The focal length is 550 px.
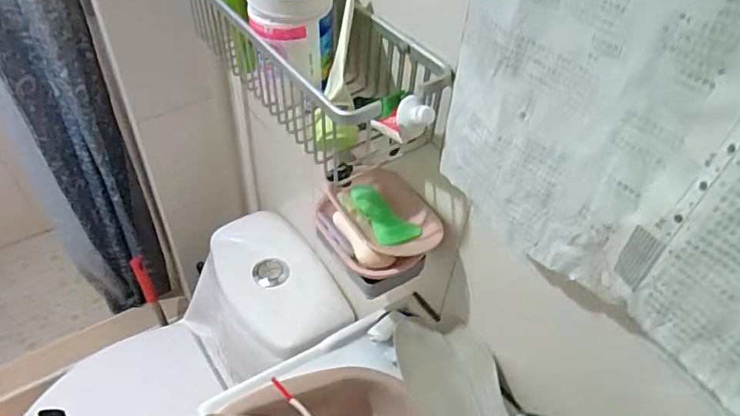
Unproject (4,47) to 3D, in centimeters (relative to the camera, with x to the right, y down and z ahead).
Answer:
(-64.1, -28.1, 90.7)

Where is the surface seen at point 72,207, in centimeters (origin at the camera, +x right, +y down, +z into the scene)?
(-69.3, -0.2, 119.1)

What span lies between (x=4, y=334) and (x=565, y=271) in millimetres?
1916

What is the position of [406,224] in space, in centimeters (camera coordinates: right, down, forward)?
(3.7, 2.2, 63.4)

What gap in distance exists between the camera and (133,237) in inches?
49.84

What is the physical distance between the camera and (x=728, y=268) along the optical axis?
1.108 feet

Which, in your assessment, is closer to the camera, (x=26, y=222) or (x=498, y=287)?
(x=498, y=287)

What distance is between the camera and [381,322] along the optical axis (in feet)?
2.309

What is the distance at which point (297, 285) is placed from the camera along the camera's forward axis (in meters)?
1.012

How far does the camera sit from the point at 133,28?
946 mm

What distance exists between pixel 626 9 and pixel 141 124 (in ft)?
3.176

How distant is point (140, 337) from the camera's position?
117.4 cm

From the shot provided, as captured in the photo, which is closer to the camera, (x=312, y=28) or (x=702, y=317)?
(x=702, y=317)

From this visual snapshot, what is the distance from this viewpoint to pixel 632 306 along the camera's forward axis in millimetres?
408

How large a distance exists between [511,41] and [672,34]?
11.4 cm

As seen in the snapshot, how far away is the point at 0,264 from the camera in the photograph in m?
1.815

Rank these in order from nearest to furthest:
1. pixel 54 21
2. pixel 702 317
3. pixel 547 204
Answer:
pixel 702 317, pixel 547 204, pixel 54 21

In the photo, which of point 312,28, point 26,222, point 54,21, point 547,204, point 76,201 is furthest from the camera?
point 26,222

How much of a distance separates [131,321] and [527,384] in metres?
1.213

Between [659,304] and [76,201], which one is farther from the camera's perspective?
[76,201]

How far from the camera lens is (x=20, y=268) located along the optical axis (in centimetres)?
182.1

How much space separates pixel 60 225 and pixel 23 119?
1.149 ft

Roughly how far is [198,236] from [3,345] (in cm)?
97.3
